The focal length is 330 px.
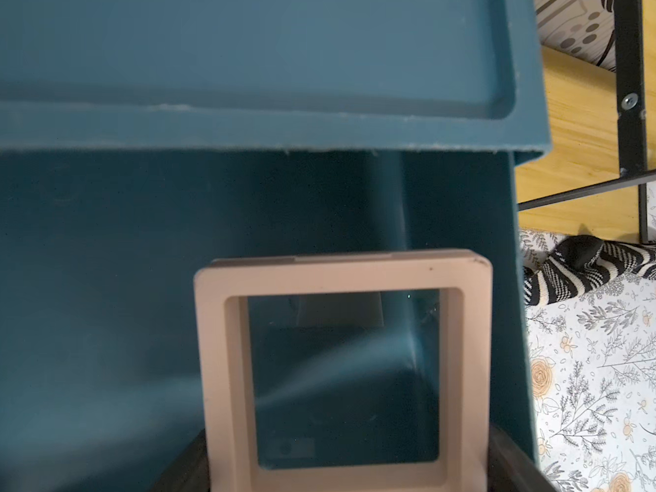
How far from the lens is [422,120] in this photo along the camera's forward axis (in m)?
0.07

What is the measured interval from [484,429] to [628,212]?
0.48 m

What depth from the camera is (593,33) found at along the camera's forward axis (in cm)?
34.6

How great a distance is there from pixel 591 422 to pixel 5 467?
19.98 inches

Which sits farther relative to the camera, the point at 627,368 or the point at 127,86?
the point at 627,368

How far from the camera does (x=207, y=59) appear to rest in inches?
2.44

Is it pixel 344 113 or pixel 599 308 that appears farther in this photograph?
pixel 599 308

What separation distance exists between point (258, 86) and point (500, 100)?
0.176ft

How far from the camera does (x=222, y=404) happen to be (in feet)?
0.24

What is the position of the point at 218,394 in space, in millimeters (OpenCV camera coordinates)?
(-24, 31, 74)

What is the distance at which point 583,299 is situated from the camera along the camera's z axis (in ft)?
1.25

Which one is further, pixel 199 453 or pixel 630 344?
pixel 630 344

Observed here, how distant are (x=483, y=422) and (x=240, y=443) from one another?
0.06 metres

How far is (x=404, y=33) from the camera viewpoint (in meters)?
0.07

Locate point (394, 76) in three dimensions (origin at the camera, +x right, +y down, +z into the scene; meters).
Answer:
(0.014, -0.033, 0.069)

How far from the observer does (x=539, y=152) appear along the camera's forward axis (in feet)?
0.25

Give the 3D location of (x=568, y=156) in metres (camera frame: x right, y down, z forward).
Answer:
(0.280, -0.098, 0.372)

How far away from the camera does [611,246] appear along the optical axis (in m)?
0.38

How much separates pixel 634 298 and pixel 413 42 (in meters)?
0.52

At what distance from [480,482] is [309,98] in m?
0.09

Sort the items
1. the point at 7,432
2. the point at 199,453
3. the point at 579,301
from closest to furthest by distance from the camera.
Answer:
the point at 199,453
the point at 7,432
the point at 579,301

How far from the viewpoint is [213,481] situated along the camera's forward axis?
0.07 meters

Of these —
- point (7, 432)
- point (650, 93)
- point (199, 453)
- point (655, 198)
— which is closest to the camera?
point (199, 453)
